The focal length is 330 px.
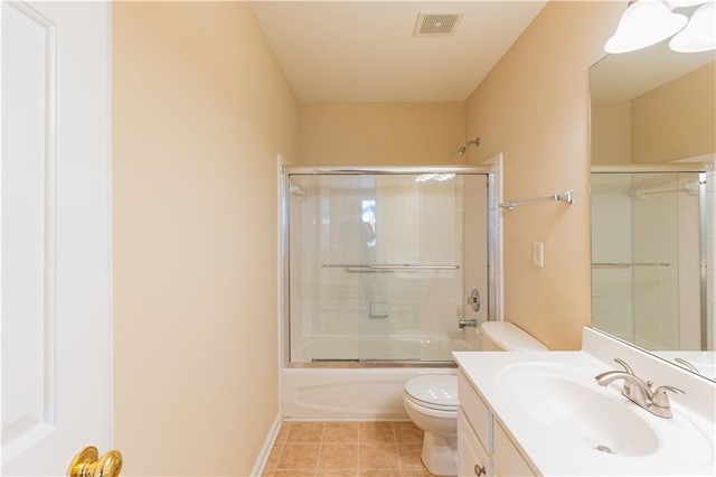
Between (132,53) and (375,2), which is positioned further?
(375,2)

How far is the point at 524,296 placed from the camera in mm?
1870

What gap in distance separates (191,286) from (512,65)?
6.97 feet

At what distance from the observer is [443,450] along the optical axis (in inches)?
69.2

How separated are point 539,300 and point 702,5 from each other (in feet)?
4.09

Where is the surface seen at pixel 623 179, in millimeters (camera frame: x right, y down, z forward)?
(970, -214, 1198)

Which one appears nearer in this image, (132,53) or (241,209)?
(132,53)

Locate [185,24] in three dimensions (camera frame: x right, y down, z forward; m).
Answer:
(-0.54, -0.67, 1.03)

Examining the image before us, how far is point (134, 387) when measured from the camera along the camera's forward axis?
2.63 ft

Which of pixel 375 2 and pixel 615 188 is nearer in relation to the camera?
pixel 615 188

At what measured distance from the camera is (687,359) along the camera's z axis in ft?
3.15

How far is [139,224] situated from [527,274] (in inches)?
71.8

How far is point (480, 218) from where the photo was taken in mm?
2379

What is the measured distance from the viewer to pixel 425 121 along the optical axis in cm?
299

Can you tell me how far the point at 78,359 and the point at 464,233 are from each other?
7.99ft

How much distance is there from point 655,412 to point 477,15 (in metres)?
1.85

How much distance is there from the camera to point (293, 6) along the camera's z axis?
164cm

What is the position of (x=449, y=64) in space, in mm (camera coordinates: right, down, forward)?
(625, -1193, 2252)

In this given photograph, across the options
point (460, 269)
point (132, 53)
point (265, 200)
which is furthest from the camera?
point (460, 269)

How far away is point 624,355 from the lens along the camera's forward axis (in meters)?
1.14

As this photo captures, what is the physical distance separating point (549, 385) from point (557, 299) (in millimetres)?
548

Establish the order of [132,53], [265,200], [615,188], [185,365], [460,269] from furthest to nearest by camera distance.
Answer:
[460,269] > [265,200] > [615,188] > [185,365] > [132,53]

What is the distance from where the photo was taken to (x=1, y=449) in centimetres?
41
